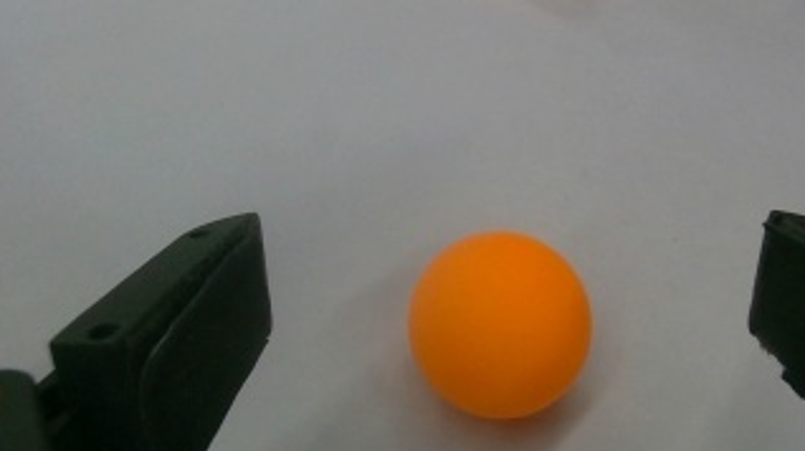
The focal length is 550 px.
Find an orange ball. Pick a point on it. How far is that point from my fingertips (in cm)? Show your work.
Where the fingertips would meet: at (500, 239), depth: about 11.4 cm
Orange ball: at (499, 312), depth: about 10.7 cm
Forward = object depth - fingertip depth = 10.7 - 11.4 = -0.7 cm
Right of the fingertips: about -0.1 cm
Down from the fingertips: about 1.4 cm
Distance = sqrt(forward^2 + right^2 + down^2) = sqrt((-0.7)^2 + (-0.1)^2 + 1.4^2) = 1.6 cm
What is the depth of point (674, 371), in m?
0.142
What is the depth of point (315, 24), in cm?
23.3
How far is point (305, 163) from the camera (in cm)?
17.8
